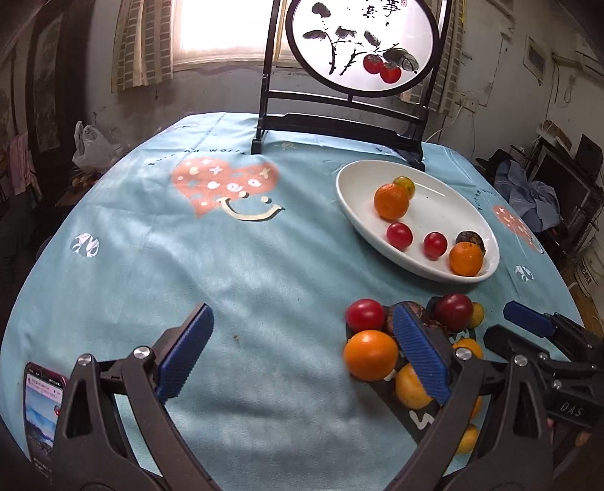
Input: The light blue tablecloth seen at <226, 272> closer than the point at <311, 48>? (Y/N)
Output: Y.
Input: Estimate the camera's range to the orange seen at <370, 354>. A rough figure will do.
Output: Around 135 millimeters.
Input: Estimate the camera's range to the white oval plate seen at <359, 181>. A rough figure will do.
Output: Around 330 millimeters.
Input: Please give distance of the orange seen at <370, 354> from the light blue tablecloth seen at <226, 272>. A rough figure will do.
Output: Around 139 millimeters.
